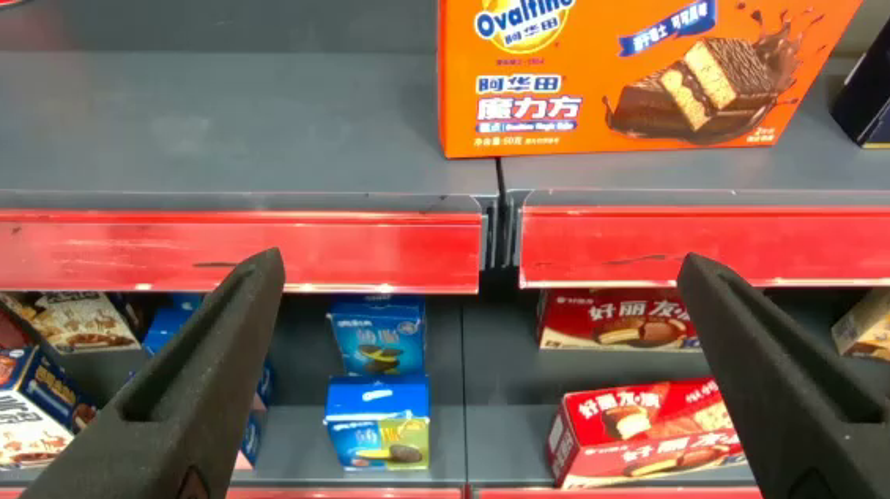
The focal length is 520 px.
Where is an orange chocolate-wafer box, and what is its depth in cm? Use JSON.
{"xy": [578, 76], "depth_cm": 23.2}
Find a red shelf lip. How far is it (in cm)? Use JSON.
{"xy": [109, 251], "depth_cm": 24.8}
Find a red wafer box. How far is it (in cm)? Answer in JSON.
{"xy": [634, 432], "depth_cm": 47.9}
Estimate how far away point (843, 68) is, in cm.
32.2
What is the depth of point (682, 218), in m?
0.243
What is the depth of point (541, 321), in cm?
62.8
